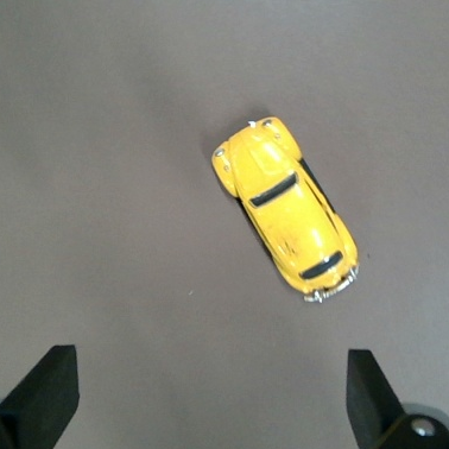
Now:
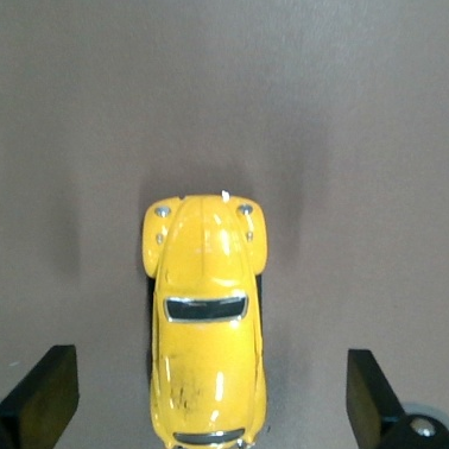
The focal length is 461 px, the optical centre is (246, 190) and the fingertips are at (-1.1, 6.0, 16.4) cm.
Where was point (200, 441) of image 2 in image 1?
[318, 272]
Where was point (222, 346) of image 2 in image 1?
[295, 205]
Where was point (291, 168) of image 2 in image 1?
[285, 82]
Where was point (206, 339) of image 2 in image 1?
[283, 206]
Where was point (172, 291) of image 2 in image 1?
[250, 193]
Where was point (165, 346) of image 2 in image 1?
[263, 224]
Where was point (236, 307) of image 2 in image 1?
[291, 179]
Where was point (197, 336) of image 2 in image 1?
[277, 208]
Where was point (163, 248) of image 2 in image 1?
[232, 173]
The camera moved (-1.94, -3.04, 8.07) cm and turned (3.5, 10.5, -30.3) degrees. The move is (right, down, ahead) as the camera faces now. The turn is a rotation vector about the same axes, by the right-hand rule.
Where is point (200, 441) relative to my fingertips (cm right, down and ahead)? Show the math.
Same point in image 1: (318, 272)
Lens distortion: small
Corrected for the turn = (318, 272) rotated by (-3.5, -10.5, 30.3) degrees = (178, 303)
Shift in y = 303 - 441 = -138 px
Pixels from centre = 303 - 190 = 113 px
Depth = (focal length * move down - pixels from centre * move ahead) / shift = (461 * (-3.04) - 113 * 8.07) / (-138) = (-1401.44 - 911.91) / (-138) = -2313.35 / (-138) = 16.8 cm
Right of the camera = (x - centre x) * depth / focal length = (200 - 246) * 16.8 / 461 = -1.7 cm
Down from the camera = (y - centre y) * depth / focal length = (441 - 190) * 16.8 / 461 = 9.1 cm
From the fingertips = (right, down, depth) - fingertips = (-1.7, 9.1, 16.8) - (-1.1, 6.0, 16.4) = (-0.6, 3.1, 0.4) cm
Between the fingers? no
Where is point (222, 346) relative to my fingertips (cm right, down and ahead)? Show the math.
Same point in image 1: (295, 205)
Lens distortion: small
Corrected for the turn = (295, 205) rotated by (-3.5, -10.5, 30.3) degrees = (192, 233)
Shift in y = 233 - 346 = -113 px
Pixels from centre = 233 - 190 = 43 px
Depth = (focal length * move down - pixels from centre * move ahead) / shift = (461 * (-3.04) - 43 * 8.07) / (-113) = (-1401.44 - 347.01) / (-113) = -1748.45 / (-113) = 15.5 cm
Right of the camera = (x - centre x) * depth / focal length = (222 - 246) * 15.5 / 461 = -0.8 cm
Down from the camera = (y - centre y) * depth / focal length = (346 - 190) * 15.5 / 461 = 5.2 cm
From the fingertips = (right, down, depth) - fingertips = (-0.8, 5.2, 15.5) - (-1.1, 6.0, 16.4) = (0.3, -0.8, -0.9) cm
Between the fingers? yes
